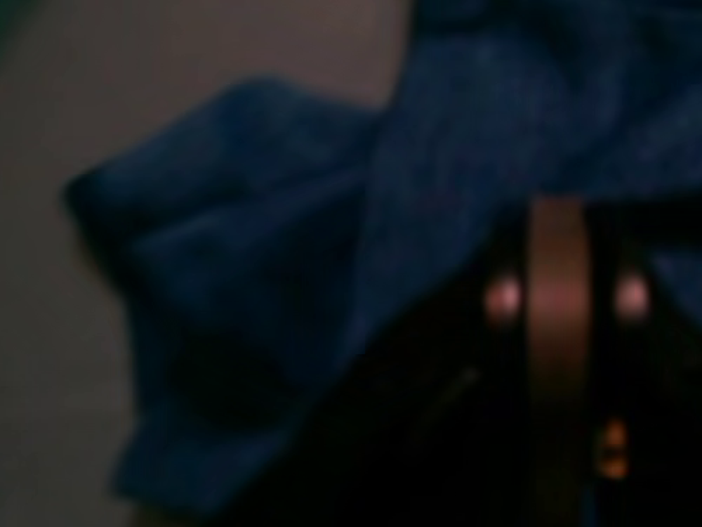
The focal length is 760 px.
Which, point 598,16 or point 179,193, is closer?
point 598,16

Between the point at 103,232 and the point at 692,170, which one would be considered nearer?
the point at 692,170

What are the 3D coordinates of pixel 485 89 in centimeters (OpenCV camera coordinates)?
(2.6, -3.4, 15.1)

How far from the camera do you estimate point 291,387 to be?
183 mm

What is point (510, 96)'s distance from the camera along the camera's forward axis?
0.15 meters

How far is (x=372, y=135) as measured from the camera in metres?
0.17

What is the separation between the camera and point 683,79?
13.3 cm

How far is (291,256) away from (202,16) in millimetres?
60

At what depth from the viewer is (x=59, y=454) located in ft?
0.76

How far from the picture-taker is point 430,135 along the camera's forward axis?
156mm

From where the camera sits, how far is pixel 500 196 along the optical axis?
148mm

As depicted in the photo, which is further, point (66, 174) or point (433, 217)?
point (66, 174)

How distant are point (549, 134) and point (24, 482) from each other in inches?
7.04

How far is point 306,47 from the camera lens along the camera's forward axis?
179 millimetres

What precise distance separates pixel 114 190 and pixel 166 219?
0.02 metres

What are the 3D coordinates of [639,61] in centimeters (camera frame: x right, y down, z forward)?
(5.3, -3.8, 13.7)

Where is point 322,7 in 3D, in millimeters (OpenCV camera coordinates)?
(-5, -54, 176)

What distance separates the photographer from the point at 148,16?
0.671 feet

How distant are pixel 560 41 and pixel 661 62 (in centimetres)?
2.0

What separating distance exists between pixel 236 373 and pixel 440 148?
0.243 feet

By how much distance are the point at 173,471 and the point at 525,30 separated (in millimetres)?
132
